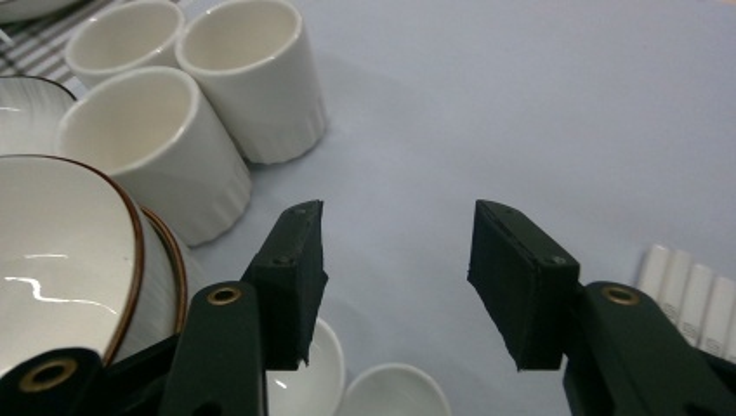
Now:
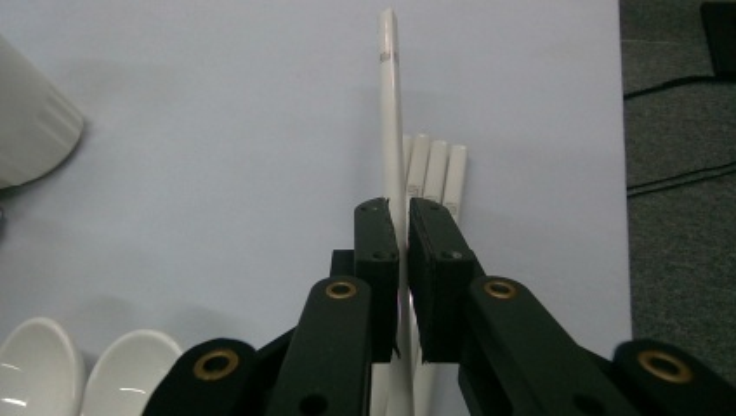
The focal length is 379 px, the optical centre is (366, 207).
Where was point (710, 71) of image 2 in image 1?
out of view
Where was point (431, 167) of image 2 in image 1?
[691, 295]
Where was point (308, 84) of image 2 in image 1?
[551, 151]
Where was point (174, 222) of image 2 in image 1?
[404, 250]
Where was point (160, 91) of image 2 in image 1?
[397, 108]
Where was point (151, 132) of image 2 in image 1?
[386, 149]
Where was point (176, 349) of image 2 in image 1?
[435, 398]
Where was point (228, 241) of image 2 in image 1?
[456, 290]
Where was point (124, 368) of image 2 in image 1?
[375, 390]
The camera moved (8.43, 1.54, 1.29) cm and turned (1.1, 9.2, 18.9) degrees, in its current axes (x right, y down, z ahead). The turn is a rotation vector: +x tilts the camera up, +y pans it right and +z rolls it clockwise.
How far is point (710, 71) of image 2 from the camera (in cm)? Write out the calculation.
Same point in image 1: out of view, so can't triangulate
Depth ≈ 93.6 cm
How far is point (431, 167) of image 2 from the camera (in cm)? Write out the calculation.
Same point in image 1: (691, 295)
Lens distortion: small
With the camera's turn undone = (691, 295) rotated by (-1.1, -9.2, -18.9) degrees = (609, 203)
Parallax in x = 609 − 431 = 178 px
Pixels from centre = 609 − 366 = 243 px
Depth = (focal length × move right − pixels from centre × move ahead) / parallax = (379 × 8.43 − 243 × 1.29) / 178 = (3194.97 − 313.47) / 178 = 2881.5 / 178 = 16.2 cm
